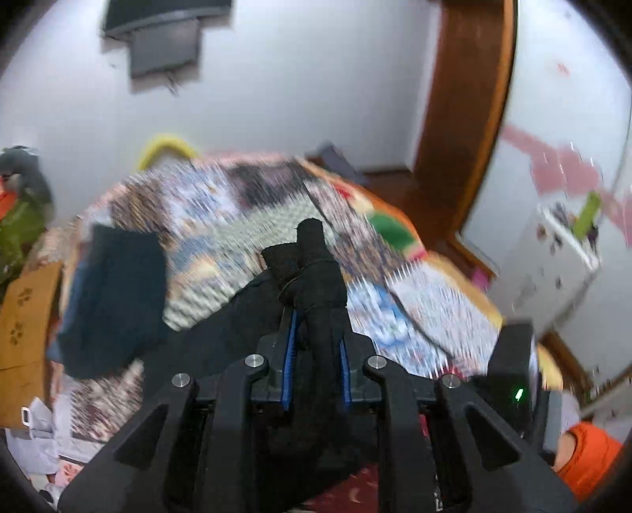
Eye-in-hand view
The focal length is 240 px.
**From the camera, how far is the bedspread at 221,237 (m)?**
0.437m

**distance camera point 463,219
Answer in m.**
1.251m

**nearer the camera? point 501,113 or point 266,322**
point 266,322

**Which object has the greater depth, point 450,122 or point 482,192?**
point 450,122

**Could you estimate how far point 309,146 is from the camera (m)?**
1.629m

